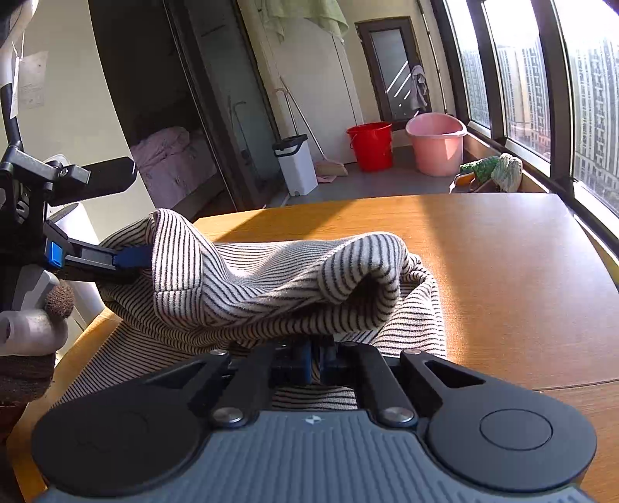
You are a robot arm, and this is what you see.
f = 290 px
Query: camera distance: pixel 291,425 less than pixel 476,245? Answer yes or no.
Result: Yes
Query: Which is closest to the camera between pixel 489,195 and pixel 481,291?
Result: Pixel 481,291
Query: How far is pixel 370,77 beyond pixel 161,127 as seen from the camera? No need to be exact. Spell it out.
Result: Eleven inches
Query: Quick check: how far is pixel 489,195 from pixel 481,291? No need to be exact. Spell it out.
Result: Seven inches
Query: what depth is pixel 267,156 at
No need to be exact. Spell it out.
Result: Eighty-six inches
